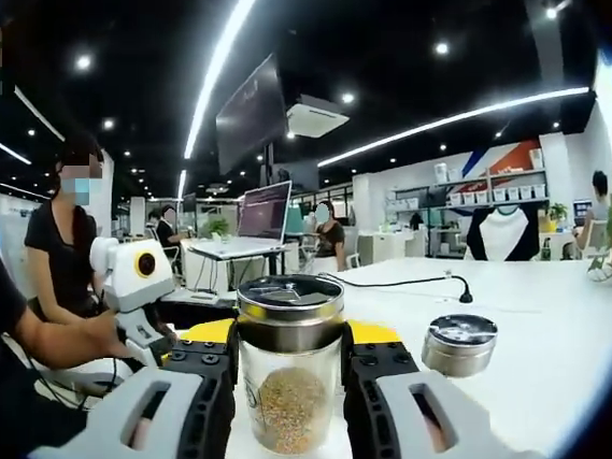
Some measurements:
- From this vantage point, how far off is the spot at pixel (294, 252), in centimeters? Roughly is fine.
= 234
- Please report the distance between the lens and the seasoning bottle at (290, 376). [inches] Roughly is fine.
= 3
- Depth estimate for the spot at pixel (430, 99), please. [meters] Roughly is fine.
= 2.85
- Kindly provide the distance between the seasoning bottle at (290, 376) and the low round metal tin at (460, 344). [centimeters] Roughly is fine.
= 10
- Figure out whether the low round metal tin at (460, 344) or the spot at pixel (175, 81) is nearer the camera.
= low round metal tin at (460, 344)
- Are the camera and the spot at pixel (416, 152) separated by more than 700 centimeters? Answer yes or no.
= No
